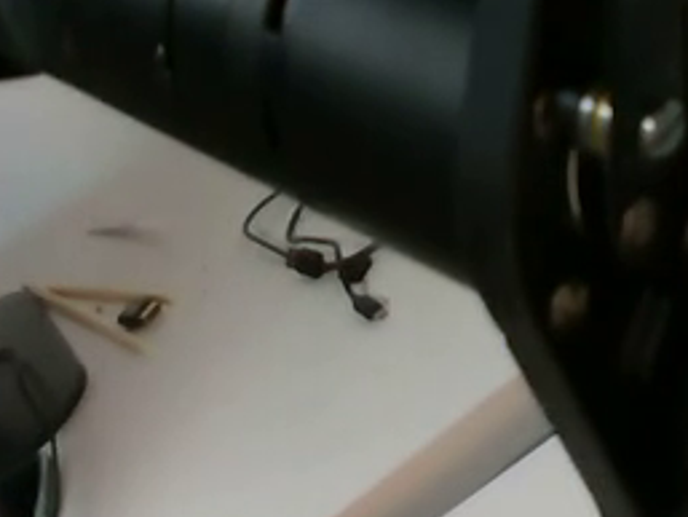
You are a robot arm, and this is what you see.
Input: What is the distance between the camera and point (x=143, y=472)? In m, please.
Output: Approximately 0.821 m.
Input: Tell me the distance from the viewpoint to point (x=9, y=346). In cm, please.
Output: Approximately 96.7 cm.
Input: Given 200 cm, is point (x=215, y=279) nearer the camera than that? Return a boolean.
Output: True
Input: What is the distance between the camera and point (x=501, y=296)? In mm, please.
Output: Approximately 184 mm.
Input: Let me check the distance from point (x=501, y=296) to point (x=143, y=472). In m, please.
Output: Approximately 0.656 m.
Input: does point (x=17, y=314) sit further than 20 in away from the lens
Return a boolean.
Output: True
